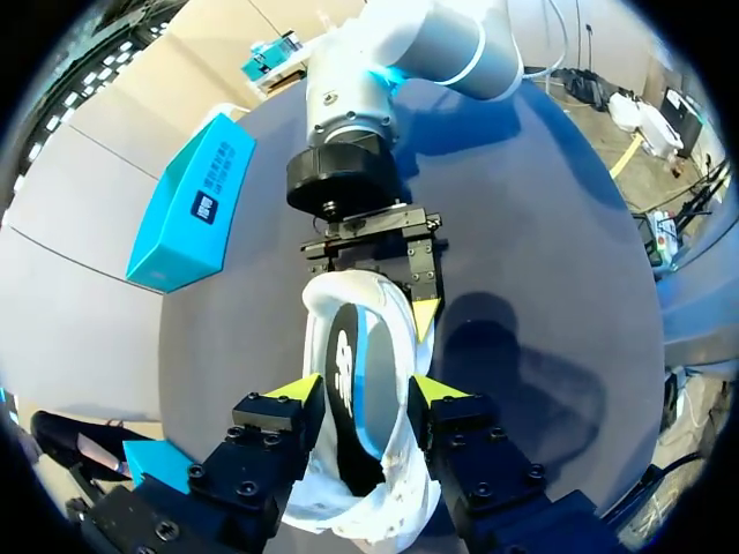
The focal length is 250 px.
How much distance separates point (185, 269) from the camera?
1.223ft

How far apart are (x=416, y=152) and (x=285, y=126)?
1.220 feet

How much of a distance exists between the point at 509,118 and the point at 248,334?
506 mm

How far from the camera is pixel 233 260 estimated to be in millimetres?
389

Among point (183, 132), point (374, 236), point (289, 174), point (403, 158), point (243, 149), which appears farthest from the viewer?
point (183, 132)

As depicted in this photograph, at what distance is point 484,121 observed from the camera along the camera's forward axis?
0.27 m

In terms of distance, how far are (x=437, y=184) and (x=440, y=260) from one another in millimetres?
101

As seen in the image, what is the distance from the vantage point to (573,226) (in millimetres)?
192

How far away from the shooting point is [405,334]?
15.1cm

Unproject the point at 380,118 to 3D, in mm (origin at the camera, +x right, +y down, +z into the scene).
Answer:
(12, -151, 188)

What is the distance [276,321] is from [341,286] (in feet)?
0.65

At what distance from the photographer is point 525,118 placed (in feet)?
0.80

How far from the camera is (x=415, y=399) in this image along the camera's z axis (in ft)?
0.32

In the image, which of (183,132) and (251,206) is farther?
(183,132)

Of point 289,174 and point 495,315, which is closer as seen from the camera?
point 289,174

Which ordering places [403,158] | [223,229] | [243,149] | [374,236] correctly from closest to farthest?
[374,236] → [403,158] → [223,229] → [243,149]

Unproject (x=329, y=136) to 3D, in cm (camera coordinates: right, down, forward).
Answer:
(-3.5, -13.5, 19.6)

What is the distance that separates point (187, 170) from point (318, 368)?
1.410 feet

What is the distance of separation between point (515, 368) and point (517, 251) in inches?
4.59

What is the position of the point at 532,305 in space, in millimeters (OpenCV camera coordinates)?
(158, 22, 195)

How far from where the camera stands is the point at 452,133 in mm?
286

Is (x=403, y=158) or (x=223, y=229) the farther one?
(x=223, y=229)

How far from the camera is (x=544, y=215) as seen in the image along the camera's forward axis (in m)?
0.21
